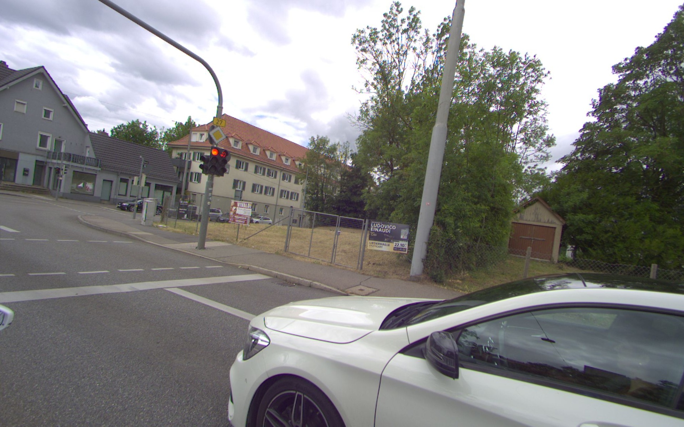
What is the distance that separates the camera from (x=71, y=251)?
27.6ft

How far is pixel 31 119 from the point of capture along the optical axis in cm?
3455

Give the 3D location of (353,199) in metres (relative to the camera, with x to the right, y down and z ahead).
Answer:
(1.26, -2.90, 44.98)

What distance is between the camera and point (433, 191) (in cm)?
947

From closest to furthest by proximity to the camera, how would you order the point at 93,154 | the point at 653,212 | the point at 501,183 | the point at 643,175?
the point at 501,183 < the point at 653,212 < the point at 643,175 < the point at 93,154

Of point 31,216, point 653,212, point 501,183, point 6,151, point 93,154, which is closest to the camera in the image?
point 501,183

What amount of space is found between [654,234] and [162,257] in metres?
24.0

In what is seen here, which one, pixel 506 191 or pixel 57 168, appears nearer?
pixel 506 191

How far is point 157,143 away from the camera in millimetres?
51107

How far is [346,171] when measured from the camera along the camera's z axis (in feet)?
153

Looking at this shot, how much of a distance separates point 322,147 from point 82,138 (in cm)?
2664

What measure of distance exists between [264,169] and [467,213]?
5000cm

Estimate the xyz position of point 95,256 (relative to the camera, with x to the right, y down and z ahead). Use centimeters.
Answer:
(-574, 75, 813)

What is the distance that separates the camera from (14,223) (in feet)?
39.4

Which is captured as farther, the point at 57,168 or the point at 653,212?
the point at 57,168

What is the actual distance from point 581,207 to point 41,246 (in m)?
24.6

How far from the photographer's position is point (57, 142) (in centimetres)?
3677

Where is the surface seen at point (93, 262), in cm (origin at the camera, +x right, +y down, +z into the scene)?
(-532, 80, 749)

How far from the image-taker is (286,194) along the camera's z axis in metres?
62.5

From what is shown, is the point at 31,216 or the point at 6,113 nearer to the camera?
the point at 31,216

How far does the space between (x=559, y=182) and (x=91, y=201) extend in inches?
1653

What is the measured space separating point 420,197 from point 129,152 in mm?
41035

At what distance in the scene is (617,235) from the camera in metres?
19.9
